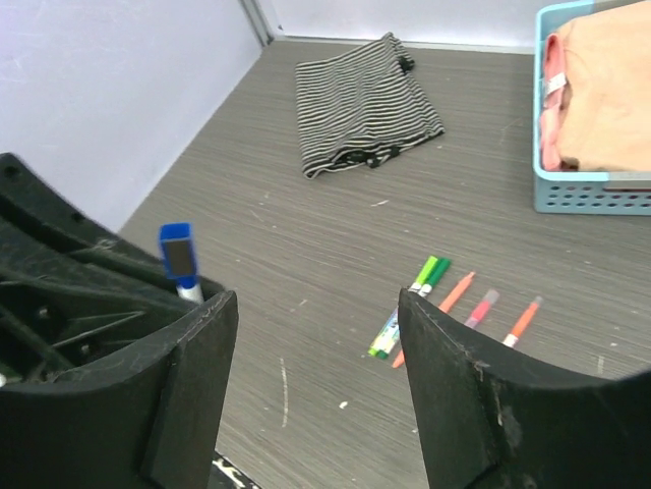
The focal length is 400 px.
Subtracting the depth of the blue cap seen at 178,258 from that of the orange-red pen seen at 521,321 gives 9.6 in.
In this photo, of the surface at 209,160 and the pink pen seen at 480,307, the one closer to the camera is the pink pen seen at 480,307.
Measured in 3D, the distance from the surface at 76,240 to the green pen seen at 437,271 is 15.1 in.
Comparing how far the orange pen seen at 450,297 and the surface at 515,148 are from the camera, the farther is the surface at 515,148.
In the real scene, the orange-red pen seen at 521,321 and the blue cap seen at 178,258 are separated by 14.7 in, point to point.
